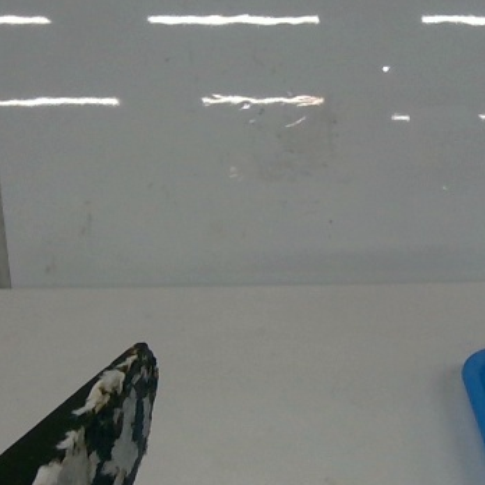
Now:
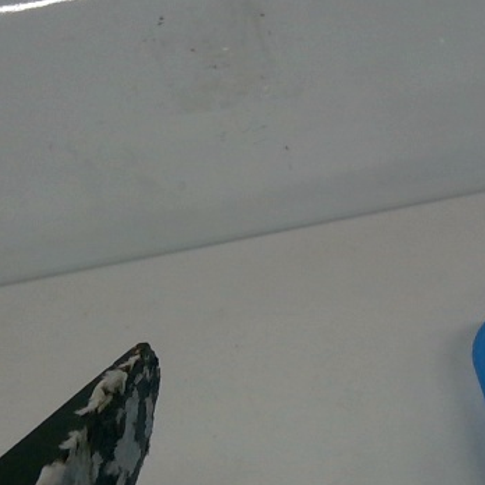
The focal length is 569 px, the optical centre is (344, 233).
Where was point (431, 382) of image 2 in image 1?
[426, 397]
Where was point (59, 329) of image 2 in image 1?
[123, 325]
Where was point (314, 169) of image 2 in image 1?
[347, 242]
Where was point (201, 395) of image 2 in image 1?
[242, 384]
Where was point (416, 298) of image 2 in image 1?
[417, 343]
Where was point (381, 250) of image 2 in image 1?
[392, 308]
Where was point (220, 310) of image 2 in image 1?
[260, 330]
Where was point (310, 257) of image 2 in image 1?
[335, 305]
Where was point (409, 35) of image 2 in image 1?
[436, 155]
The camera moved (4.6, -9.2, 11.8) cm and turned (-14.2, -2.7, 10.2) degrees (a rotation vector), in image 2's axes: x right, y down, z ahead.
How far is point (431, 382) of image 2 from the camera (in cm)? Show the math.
In image 1: (426, 397)
Lens distortion: small
With the camera's turn undone = (426, 397) rotated by (14.2, 2.7, -10.2) degrees = (465, 234)
Shift in y = 234 − 382 = -148 px
Pixels from centre = 234 − 233 = 1 px
Depth = (focal length × move down − pixels from centre × move ahead) ÷ shift = (569 × (-9.2) − 1 × 11.8) ÷ (-148) = (-5234.8 − 11.8) ÷ (-148) = -5246.6 ÷ (-148) = 35.5 cm
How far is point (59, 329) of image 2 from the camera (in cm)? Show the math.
In image 1: (123, 325)
Lens distortion: small
With the camera's turn undone = (123, 325) rotated by (14.2, 2.7, -10.2) degrees = (163, 218)
Shift in y = 218 − 329 = -111 px
Pixels from centre = 218 − 233 = -15 px
Depth = (focal length × move down − pixels from centre × move ahead) ÷ shift = (569 × (-9.2) − (-15) × 11.8) ÷ (-111) = (-5234.8 − (-177)) ÷ (-111) = -5057.8 ÷ (-111) = 45.6 cm
